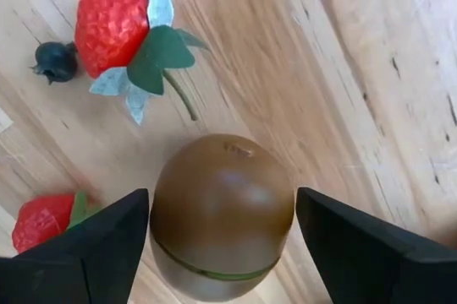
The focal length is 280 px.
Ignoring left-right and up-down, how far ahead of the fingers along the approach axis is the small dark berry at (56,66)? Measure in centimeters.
1.1 centimeters
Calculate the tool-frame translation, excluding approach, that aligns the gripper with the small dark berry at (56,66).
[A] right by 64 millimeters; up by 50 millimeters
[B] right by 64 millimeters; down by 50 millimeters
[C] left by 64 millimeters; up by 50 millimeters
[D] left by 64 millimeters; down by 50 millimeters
C
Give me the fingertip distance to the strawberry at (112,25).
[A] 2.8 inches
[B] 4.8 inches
A
